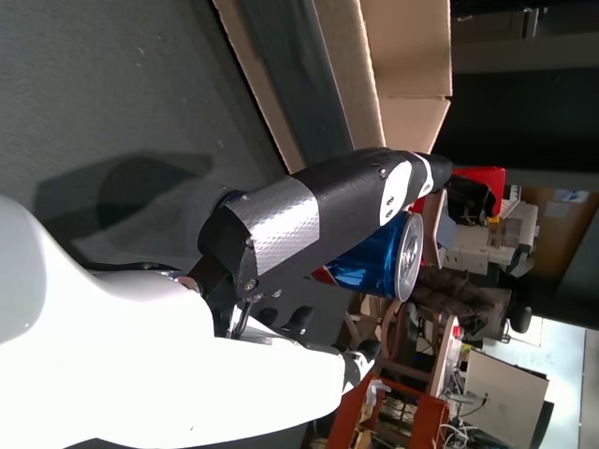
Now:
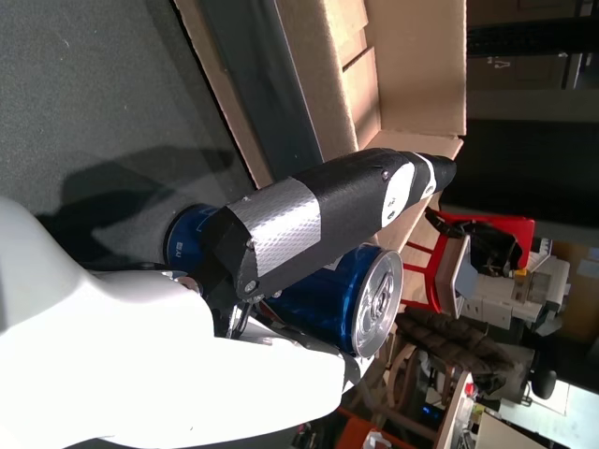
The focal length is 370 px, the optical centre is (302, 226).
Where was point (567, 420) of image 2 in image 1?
[542, 350]
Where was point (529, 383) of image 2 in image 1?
[507, 320]
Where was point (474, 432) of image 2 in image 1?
[463, 370]
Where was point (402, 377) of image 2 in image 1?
[394, 330]
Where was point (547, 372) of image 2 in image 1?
[524, 309]
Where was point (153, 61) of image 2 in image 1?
[200, 57]
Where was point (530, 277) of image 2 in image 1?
[502, 223]
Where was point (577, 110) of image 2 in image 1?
[537, 58]
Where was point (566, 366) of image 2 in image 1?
[539, 302]
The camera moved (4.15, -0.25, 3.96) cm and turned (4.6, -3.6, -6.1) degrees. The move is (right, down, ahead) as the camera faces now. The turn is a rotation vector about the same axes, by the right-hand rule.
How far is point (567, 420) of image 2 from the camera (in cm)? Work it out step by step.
In image 1: (542, 350)
Lens distortion: small
With the camera's turn undone = (542, 350) rotated by (-4.6, 3.6, 6.1) degrees = (568, 419)
Shift in x = 568 - 567 = 1 px, too small to triangulate
Estimated depth ~ 412.8 cm
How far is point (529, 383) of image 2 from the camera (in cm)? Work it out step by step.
In image 1: (507, 320)
Lens distortion: small
With the camera's turn undone = (507, 320) rotated by (-4.6, 3.6, 6.1) degrees = (531, 381)
Shift in x = 531 - 529 = 2 px, too small to triangulate
Estimated depth ~ 295.5 cm
